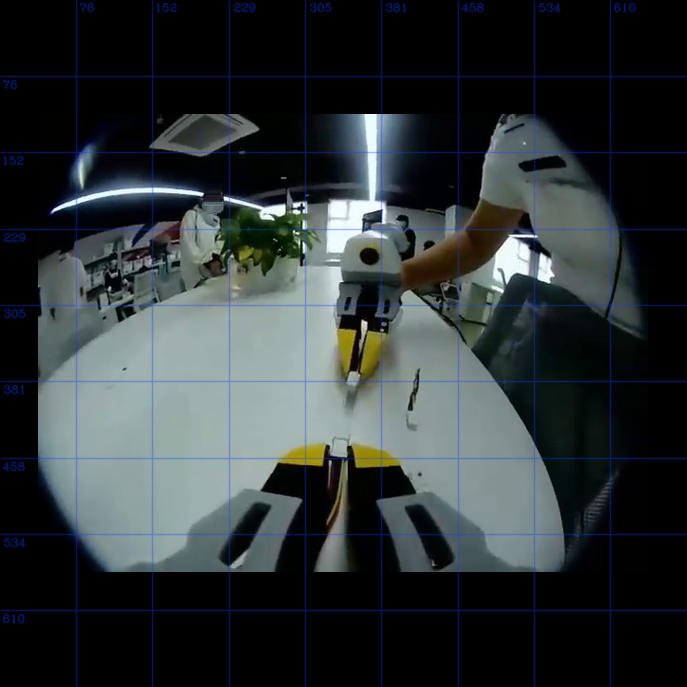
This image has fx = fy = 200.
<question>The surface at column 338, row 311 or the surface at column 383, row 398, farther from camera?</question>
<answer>surface at column 338, row 311</answer>
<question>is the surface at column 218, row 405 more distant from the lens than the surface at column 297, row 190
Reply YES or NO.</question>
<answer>NO</answer>
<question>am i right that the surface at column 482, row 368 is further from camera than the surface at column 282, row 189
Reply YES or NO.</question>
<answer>NO</answer>
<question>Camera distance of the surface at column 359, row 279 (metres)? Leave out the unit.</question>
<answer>0.245</answer>
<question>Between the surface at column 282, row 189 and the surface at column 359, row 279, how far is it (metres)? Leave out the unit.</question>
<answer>5.584</answer>
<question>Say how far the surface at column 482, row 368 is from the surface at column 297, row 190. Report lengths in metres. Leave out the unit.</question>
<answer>5.831</answer>
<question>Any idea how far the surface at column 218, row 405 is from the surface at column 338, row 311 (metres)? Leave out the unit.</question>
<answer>0.166</answer>
